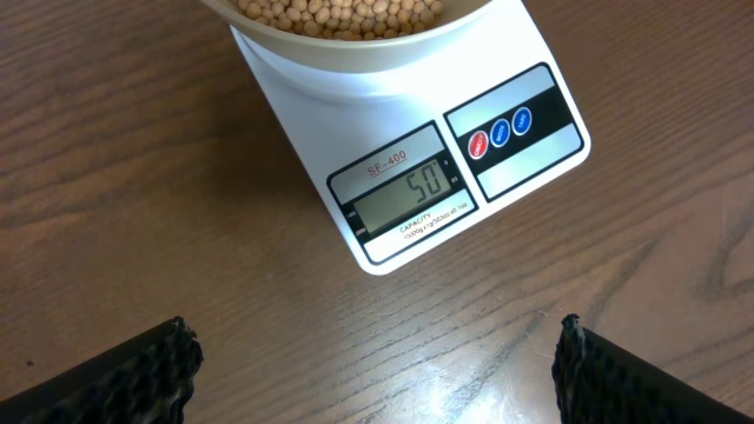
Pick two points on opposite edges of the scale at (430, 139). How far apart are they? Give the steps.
Real span ≈ 15.3 cm
Opposite edges: (300, 157), (536, 28)
Apparent span = √((536 − 300)² + (157 − 28)²) = 269 px
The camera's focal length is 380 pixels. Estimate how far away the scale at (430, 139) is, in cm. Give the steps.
Depth = focal length × real span ÷ apparent span = 380 × 15.3 ÷ 269 = 21.6 cm
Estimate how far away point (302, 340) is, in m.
0.216
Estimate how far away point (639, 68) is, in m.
0.234
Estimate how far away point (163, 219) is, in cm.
21.1
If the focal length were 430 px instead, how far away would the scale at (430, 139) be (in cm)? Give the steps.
Depth = focal length × real span ÷ apparent span = 430 × 15.3 ÷ 269 = 24.5 cm
